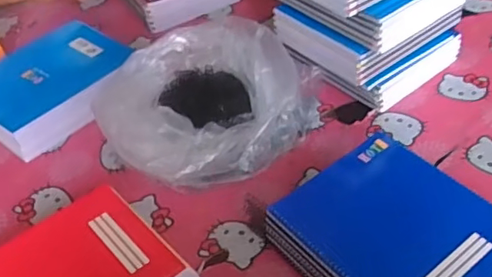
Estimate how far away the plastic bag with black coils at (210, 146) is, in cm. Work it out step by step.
Edges: (92, 104), (317, 104)
True size ≈ 34.8 cm
Apparent size = 317 − 92 = 225 px
Focal length ≈ 550 px
Distance = focal length × true size ÷ apparent size = 550 × 34.8 ÷ 225 = 85.1 cm
